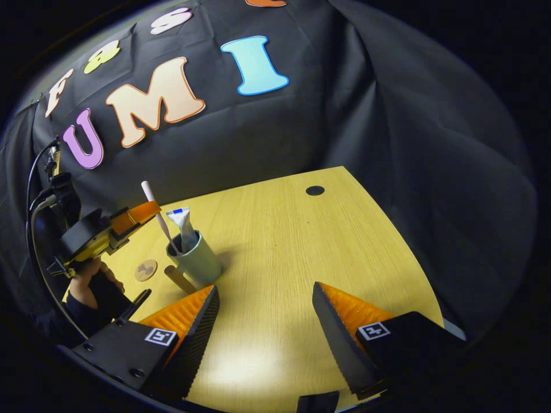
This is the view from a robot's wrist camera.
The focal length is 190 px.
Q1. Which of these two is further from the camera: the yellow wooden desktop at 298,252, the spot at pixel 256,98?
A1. the spot at pixel 256,98

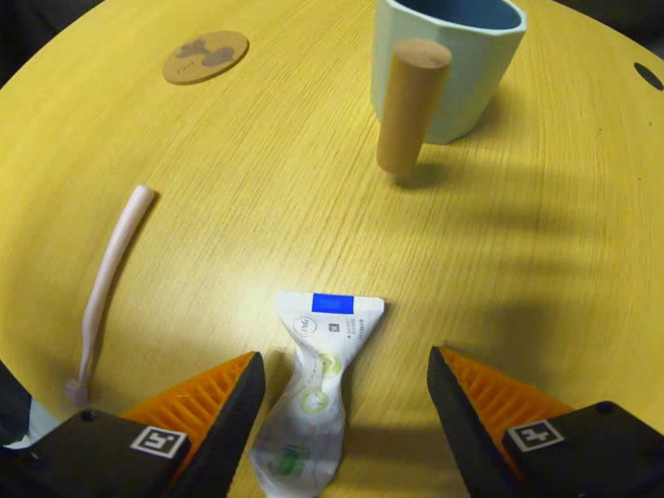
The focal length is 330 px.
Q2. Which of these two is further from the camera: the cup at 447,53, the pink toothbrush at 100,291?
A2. the pink toothbrush

